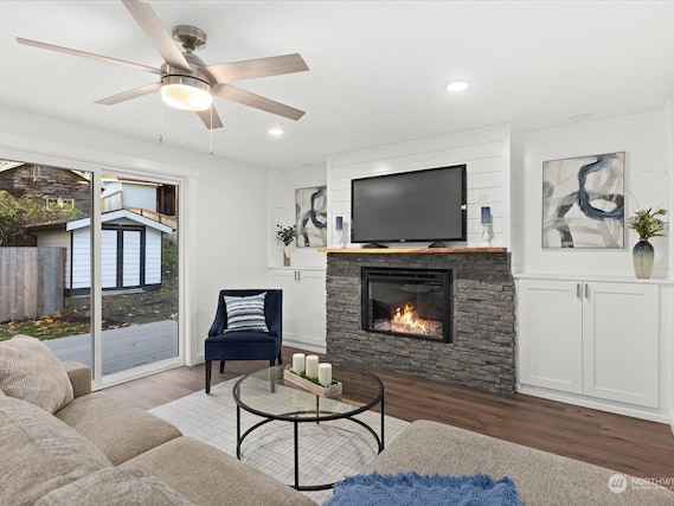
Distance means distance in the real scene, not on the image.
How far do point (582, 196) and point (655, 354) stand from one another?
4.44ft

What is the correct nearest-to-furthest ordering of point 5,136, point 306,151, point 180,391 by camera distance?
point 5,136, point 180,391, point 306,151

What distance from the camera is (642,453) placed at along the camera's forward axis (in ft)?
8.50

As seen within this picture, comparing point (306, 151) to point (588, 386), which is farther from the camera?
point (306, 151)

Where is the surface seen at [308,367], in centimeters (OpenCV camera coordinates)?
(-19, 75, 256)

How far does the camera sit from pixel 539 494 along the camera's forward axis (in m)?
1.32

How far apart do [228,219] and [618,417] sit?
13.8 ft

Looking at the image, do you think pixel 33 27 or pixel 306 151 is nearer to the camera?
pixel 33 27

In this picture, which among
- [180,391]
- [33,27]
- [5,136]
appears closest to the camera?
[33,27]

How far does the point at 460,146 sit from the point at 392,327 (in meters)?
1.94

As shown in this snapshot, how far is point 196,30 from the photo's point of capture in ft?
6.32

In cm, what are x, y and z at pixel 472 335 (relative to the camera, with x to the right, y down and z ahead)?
(124, 76, 369)

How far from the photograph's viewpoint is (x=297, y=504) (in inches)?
50.2

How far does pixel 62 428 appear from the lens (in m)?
1.02

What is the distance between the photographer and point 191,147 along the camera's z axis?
13.8 ft

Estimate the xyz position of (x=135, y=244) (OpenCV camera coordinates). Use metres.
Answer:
(-2.09, -0.09, 4.02)

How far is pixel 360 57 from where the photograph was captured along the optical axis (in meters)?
2.26

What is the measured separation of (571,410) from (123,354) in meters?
4.11

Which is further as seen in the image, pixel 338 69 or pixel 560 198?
pixel 560 198

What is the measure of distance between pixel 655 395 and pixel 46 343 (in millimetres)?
4932

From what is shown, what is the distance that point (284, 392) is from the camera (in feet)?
8.09

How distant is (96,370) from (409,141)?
3.73 metres

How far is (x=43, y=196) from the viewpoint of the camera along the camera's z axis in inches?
129
